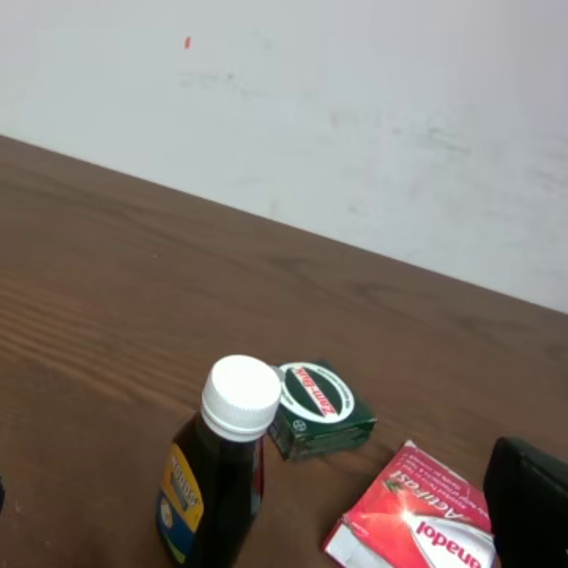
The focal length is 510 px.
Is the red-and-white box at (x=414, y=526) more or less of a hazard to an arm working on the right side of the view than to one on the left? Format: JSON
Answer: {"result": "more"}
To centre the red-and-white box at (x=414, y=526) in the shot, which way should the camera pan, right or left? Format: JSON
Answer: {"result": "right"}
